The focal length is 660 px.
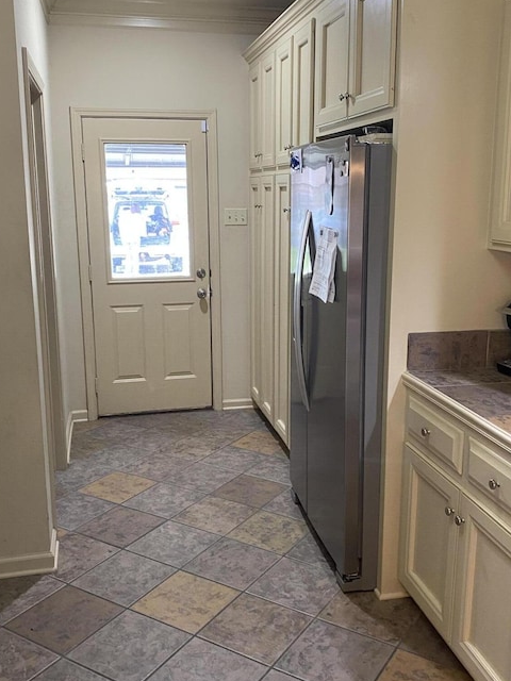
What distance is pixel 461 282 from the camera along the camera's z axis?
234 cm

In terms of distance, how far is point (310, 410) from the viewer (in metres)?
2.80

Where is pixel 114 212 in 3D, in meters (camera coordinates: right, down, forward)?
(-0.91, -0.83, 4.23)

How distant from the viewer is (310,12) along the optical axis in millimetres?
2902

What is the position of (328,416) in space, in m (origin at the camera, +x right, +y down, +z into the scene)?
(0.28, 0.30, 2.57)

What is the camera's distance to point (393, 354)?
7.63 feet

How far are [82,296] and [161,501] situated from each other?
1.60 meters

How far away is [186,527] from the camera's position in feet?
10.0

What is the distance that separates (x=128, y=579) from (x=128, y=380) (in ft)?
6.50

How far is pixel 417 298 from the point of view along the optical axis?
2308mm

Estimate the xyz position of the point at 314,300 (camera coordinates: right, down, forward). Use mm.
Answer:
(237, -160, 2631)

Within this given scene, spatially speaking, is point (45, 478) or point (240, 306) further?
point (240, 306)

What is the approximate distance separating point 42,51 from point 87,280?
140 cm

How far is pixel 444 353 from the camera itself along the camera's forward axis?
2366 mm

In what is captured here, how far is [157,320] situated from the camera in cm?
445

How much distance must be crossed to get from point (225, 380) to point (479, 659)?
2902 millimetres

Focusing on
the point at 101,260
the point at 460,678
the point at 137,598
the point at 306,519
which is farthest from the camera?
the point at 101,260

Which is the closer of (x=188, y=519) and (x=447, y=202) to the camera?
(x=447, y=202)

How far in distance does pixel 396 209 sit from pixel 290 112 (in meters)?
1.35

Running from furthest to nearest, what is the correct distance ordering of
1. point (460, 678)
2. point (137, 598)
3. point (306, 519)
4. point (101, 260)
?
1. point (101, 260)
2. point (306, 519)
3. point (137, 598)
4. point (460, 678)

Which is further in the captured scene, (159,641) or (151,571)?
(151,571)

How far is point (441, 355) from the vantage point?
7.76ft

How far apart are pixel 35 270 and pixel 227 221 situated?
2.02 meters
